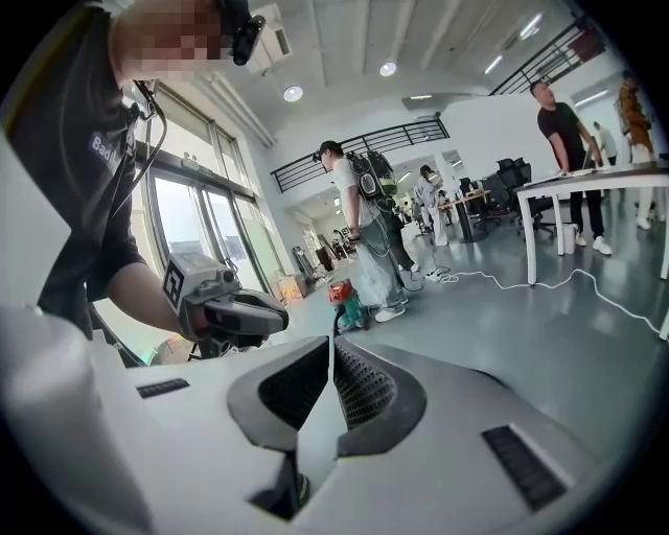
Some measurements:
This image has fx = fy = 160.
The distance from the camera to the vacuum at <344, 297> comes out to 1.40 m.
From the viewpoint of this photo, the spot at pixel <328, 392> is 0.86 m away.
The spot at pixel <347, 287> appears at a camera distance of 1.48 m.
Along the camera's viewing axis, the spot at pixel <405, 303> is 1.53 m out.
